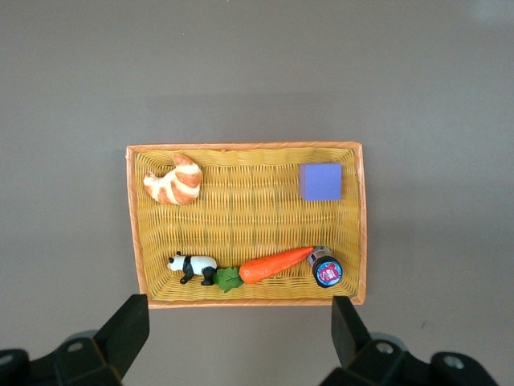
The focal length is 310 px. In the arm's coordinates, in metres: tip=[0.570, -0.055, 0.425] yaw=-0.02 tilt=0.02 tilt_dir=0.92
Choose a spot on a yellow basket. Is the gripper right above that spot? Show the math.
Yellow basket: pixel (249, 215)
Going straight down, the gripper lands at: (251, 213)
Gap right in the image ≈ -0.004 m
Gap up in the image ≈ -0.002 m
Image right, in the arm's axes = (cos(yaw), sin(yaw)) = (cos(-0.02), sin(-0.02)) = (1.000, -0.020)
Image up, in the arm's axes = (-sin(yaw), cos(yaw)) = (0.020, 1.000)
Move = gap right × image right + gap up × image up = -0.004 × (1.000, -0.020) + (-0.002) × (0.020, 1.000) = (-0.004, -0.002) m
Target = tip + move = (0.570, -0.055) + (-0.004, -0.002) = (0.566, -0.057) m
Length of the move = √((-0.004)² + (-0.002)²) = 0.004 m
Lined up (within 0.02 m)? 0.004 < 0.02, so yes
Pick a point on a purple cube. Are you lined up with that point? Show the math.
Purple cube: pixel (320, 178)
Going straight down, the gripper lands at: (251, 213)
Gap right in the image ≈ 0.117 m
Gap up in the image ≈ 0.064 m
Image right, in the arm's axes = (cos(yaw), sin(yaw)) = (cos(-0.02), sin(-0.02)) = (1.000, -0.020)
Image up, in the arm's axes = (-sin(yaw), cos(yaw)) = (0.020, 1.000)
Move = gap right × image right + gap up × image up = 0.117 × (1.000, -0.020) + 0.064 × (0.020, 1.000) = (0.118, 0.062) m
Target = tip + move = (0.570, -0.055) + (0.118, 0.062) = (0.688, 0.007) m
Length of the move = √(0.118² + 0.062²) = 0.133 m
Lined up (within 0.02 m)? 0.133 ≥ 0.02, so no
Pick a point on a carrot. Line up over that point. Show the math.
Carrot: pixel (258, 269)
Going straight down, the gripper lands at: (251, 213)
Gap right in the image ≈ 0.010 m
Gap up in the image ≈ -0.099 m
Image right, in the arm's axes = (cos(yaw), sin(yaw)) = (cos(-0.02), sin(-0.02)) = (1.000, -0.020)
Image up, in the arm's axes = (-sin(yaw), cos(yaw)) = (0.020, 1.000)
Move = gap right × image right + gap up × image up = 0.010 × (1.000, -0.020) + (-0.099) × (0.020, 1.000) = (0.008, -0.099) m
Target = tip + move = (0.570, -0.055) + (0.008, -0.099) = (0.578, -0.154) m
Length of the move = √(0.008² + (-0.099)²) = 0.099 m
Already lined up (within 0.02 m)? 0.099 ≥ 0.02, so no
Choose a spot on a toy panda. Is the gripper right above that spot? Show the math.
Toy panda: pixel (193, 265)
Going straight down, the gripper lands at: (251, 213)
Gap right in the image ≈ -0.106 m
Gap up in the image ≈ -0.089 m
Image right, in the arm's axes = (cos(yaw), sin(yaw)) = (cos(-0.02), sin(-0.02)) = (1.000, -0.020)
Image up, in the arm's axes = (-sin(yaw), cos(yaw)) = (0.020, 1.000)
Move = gap right × image right + gap up × image up = -0.106 × (1.000, -0.020) + (-0.089) × (0.020, 1.000) = (-0.108, -0.087) m
Target = tip + move = (0.570, -0.055) + (-0.108, -0.087) = (0.462, -0.142) m
Length of the move = √((-0.108)² + (-0.087)²) = 0.139 m
Lined up (within 0.02 m)? 0.139 ≥ 0.02, so no
